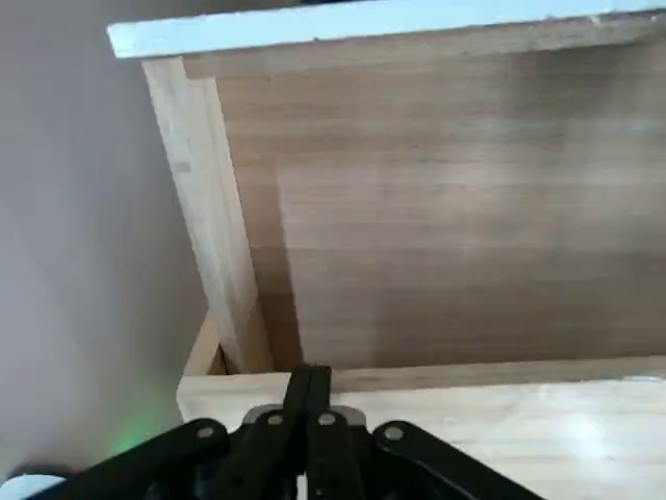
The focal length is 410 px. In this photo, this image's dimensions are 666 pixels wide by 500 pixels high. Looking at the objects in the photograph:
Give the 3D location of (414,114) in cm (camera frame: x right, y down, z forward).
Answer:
(3.8, -6.7, 19.1)

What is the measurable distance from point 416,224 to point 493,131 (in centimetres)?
5.9

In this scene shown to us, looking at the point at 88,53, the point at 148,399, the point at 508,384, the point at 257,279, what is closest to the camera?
the point at 508,384

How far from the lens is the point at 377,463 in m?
0.101

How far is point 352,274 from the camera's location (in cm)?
23.0

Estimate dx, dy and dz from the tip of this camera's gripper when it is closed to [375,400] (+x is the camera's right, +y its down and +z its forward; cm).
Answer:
(2.5, 0.8, 0.8)

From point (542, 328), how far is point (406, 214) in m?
0.116

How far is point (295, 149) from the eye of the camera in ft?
0.652

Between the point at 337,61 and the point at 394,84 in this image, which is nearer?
the point at 337,61

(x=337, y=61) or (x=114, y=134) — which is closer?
(x=337, y=61)

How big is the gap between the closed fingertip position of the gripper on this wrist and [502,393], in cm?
7.6

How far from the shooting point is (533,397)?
0.538 ft

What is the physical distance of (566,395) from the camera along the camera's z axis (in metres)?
0.163

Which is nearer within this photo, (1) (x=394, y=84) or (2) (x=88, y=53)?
(1) (x=394, y=84)

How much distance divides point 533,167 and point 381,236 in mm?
84

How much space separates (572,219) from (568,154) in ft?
0.117

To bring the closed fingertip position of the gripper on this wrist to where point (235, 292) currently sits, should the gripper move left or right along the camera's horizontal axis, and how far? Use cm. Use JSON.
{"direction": "left", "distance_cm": 4.0}

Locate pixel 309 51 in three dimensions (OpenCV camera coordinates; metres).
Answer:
(-0.008, -0.066, 0.131)

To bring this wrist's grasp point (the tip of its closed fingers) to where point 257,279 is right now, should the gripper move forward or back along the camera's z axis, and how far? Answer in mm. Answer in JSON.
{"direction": "forward", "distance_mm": 74}

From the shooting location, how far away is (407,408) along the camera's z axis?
166 millimetres

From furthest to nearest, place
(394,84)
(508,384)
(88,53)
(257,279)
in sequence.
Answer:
(88,53), (257,279), (394,84), (508,384)

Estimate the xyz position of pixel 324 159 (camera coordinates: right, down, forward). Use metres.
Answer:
(-0.005, -0.048, 0.201)

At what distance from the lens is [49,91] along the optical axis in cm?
29.5

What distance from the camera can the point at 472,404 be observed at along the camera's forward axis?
16.6 centimetres

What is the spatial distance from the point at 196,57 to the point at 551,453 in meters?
0.215

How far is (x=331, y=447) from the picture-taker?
94mm

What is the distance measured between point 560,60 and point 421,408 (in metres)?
0.164
